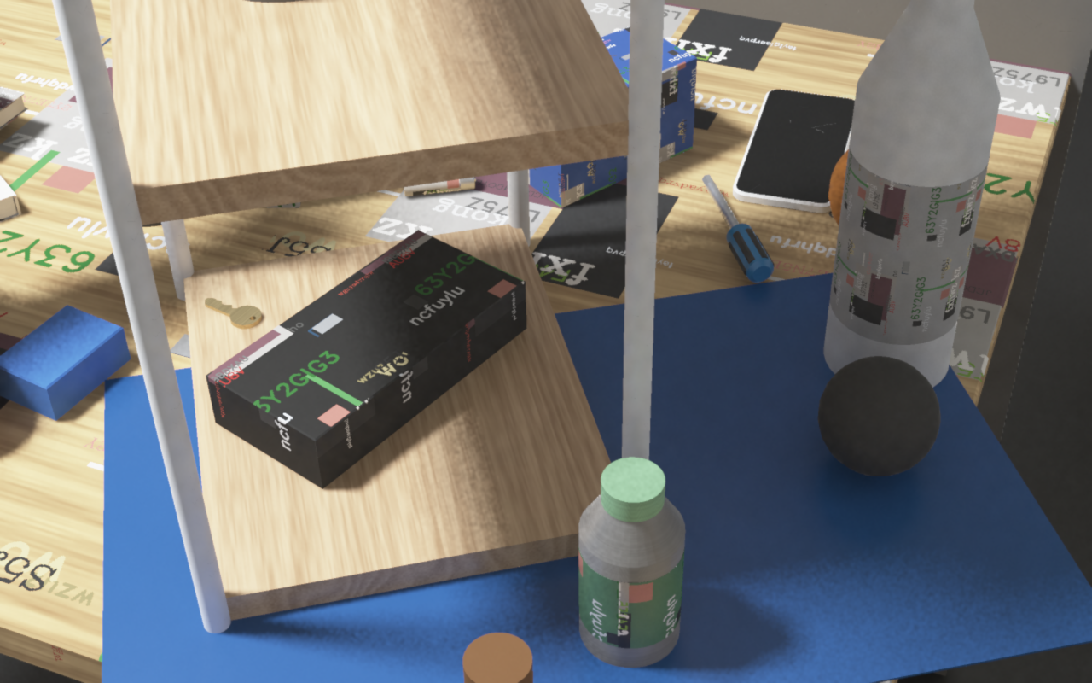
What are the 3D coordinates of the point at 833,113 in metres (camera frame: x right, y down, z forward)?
(0.214, -0.169, 1.162)

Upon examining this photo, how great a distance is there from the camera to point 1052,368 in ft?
6.808

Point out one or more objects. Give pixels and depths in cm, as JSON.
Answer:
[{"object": "key", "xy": [238, 314], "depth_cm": 96.8}, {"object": "bottle", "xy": [630, 567], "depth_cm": 73.1}]

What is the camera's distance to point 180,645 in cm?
79.4

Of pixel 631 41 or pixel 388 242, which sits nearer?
pixel 631 41

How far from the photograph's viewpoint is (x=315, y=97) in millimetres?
688

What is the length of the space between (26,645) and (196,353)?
8.26 inches

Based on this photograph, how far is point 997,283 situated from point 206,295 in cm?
51.0

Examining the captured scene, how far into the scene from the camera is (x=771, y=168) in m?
1.107

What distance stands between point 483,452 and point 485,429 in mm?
18

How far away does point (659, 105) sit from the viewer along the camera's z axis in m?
0.662

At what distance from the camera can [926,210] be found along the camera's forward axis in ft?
2.767

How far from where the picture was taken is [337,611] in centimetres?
80.9

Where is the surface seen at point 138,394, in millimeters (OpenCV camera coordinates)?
(-246, 32, 943)

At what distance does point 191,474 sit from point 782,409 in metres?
0.362

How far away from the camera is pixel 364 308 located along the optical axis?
915 mm

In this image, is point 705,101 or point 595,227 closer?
point 595,227

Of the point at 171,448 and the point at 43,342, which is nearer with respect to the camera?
the point at 171,448
